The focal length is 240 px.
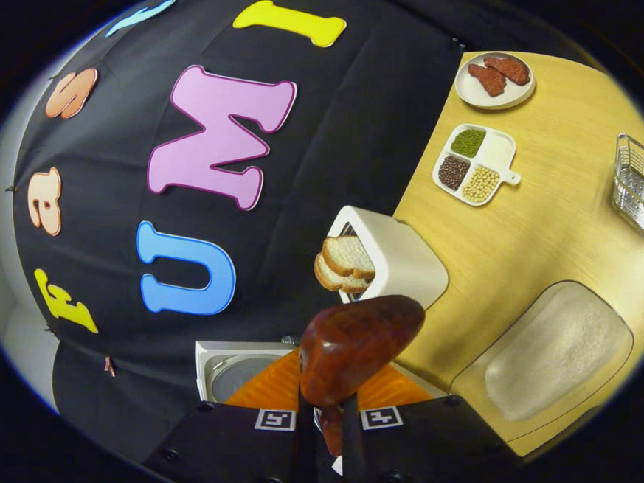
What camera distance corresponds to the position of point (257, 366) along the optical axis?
346 millimetres

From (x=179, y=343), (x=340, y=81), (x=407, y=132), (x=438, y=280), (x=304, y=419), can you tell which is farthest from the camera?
(x=179, y=343)

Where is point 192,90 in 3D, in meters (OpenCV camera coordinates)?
(-0.309, -0.406, 0.387)

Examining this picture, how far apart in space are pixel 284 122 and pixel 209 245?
397mm

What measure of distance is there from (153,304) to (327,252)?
0.611 metres

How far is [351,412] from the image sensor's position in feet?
0.226

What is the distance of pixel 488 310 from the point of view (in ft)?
0.939

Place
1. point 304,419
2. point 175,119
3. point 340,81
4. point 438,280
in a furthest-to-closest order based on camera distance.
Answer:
1. point 340,81
2. point 175,119
3. point 438,280
4. point 304,419

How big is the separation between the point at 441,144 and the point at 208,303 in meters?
0.773

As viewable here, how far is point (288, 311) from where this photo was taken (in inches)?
28.04

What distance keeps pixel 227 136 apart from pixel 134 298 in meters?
0.609

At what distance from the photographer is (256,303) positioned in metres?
0.678

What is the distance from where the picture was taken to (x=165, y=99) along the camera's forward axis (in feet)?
1.235

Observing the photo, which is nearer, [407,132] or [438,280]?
[438,280]

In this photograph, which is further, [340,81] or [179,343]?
[179,343]

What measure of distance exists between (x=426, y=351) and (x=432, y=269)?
19.0 centimetres

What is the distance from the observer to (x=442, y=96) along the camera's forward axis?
0.531 metres

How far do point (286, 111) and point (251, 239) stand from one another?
14.69 inches

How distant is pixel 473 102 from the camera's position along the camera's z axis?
0.323 m

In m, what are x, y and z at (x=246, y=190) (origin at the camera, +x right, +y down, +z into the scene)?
(-0.181, -0.139, 0.542)

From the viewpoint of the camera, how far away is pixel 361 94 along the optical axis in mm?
490

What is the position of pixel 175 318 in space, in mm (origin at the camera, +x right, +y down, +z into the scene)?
(-472, 278, 621)

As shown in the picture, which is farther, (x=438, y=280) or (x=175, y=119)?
(x=175, y=119)
